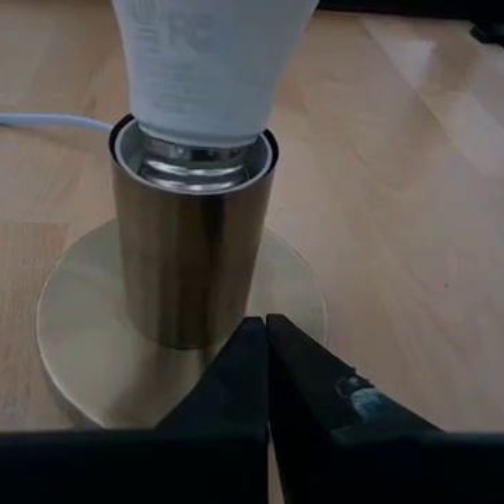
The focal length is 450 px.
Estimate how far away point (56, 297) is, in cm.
15.9
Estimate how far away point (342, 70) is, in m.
0.33
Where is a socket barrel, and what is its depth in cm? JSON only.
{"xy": [189, 230], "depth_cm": 11.1}
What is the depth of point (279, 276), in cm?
17.8
